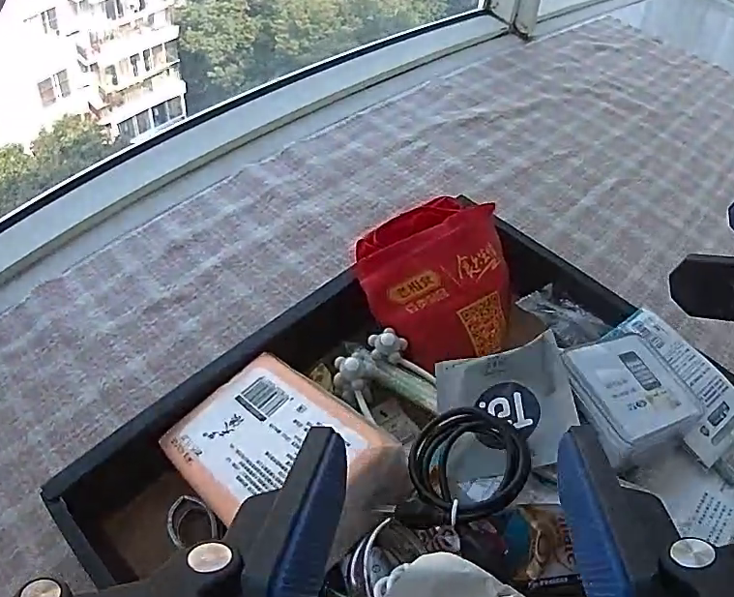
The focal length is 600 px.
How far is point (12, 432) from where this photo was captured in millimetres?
308

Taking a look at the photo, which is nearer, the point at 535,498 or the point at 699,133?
the point at 535,498

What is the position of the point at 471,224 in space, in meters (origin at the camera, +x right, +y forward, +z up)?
(0.061, 0.344, 0.043)

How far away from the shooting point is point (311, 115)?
1.734ft

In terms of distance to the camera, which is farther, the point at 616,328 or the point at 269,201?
the point at 269,201

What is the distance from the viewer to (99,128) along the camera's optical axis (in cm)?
42.6

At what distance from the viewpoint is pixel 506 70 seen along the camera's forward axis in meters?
0.616

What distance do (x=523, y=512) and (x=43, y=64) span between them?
0.419 m

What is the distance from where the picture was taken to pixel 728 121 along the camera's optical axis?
0.588 metres

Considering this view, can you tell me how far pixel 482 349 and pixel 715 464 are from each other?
15.0 centimetres

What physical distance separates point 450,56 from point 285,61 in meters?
0.205

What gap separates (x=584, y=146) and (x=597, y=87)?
0.139 meters

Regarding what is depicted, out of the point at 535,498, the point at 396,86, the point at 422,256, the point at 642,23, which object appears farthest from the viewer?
the point at 642,23

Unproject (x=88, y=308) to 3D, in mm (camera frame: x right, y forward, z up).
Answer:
(-190, 374, -7)

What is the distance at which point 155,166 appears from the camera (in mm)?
450

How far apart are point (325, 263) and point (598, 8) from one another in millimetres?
692

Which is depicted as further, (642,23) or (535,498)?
(642,23)

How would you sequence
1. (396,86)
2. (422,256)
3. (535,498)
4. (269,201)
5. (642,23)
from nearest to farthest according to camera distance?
(535,498)
(422,256)
(269,201)
(396,86)
(642,23)

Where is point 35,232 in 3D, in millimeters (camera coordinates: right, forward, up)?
(-254, 400, 47)

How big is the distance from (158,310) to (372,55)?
1.178ft

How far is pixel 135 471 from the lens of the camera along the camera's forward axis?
10.85 inches

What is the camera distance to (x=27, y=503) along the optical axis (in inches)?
11.06

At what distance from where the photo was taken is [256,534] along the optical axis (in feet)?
0.293
